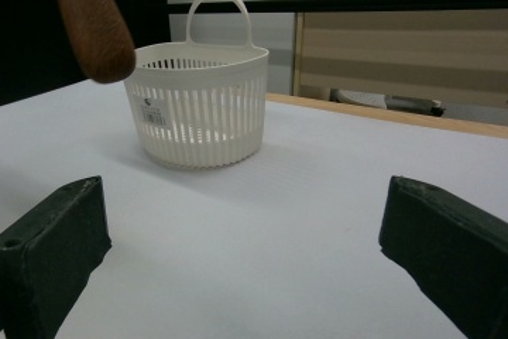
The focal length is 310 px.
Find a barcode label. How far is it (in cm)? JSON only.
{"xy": [154, 116], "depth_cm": 29.1}
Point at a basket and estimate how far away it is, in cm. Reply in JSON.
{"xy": [196, 82], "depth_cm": 25.9}
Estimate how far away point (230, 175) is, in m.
0.296
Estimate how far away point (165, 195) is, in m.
0.275
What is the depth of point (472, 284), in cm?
6.8
